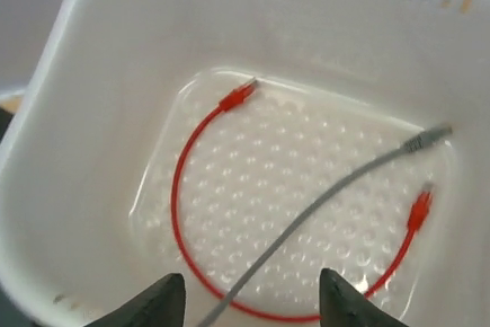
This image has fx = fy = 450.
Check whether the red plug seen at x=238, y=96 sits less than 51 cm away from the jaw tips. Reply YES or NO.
YES
